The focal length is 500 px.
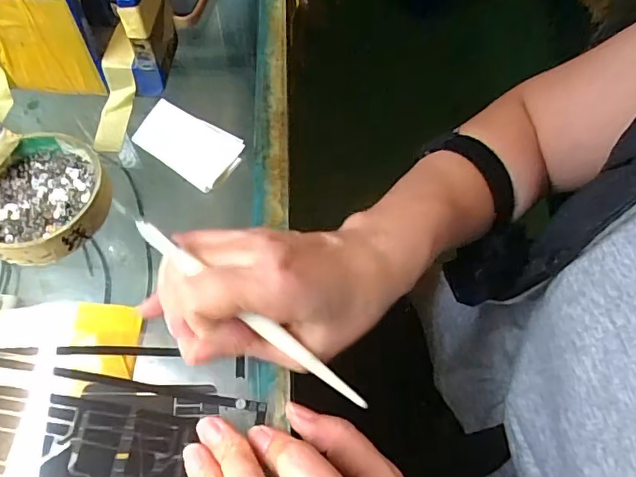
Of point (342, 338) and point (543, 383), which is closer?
point (342, 338)

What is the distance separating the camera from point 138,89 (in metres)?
0.335

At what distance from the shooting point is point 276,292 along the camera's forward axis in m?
0.220

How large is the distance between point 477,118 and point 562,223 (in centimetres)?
11.4

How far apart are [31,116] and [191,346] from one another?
23.7cm

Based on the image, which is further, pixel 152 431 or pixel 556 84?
pixel 556 84

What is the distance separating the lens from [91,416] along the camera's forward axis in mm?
237

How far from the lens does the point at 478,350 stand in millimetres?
430

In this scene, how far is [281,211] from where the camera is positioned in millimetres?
311

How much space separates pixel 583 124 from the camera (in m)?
0.318

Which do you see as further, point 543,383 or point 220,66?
point 220,66

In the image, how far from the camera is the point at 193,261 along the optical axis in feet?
0.754

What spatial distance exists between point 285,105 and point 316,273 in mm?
162

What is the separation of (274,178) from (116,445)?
0.178 meters

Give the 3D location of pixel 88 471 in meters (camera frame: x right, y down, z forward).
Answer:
(-0.107, 0.109, 0.226)

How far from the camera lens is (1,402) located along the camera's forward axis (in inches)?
9.27

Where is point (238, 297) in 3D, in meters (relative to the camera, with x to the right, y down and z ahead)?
(-0.035, 0.026, 0.217)

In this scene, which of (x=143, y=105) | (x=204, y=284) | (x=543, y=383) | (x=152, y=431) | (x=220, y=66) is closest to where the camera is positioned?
(x=204, y=284)

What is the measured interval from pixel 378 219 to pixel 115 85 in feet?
0.669

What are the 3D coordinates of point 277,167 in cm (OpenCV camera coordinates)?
(-2.7, -4.7, 32.7)

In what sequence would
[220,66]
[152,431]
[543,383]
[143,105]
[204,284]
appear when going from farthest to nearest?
1. [220,66]
2. [143,105]
3. [543,383]
4. [152,431]
5. [204,284]

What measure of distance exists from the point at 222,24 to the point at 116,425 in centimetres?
44.5

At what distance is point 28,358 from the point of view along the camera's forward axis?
0.246 m
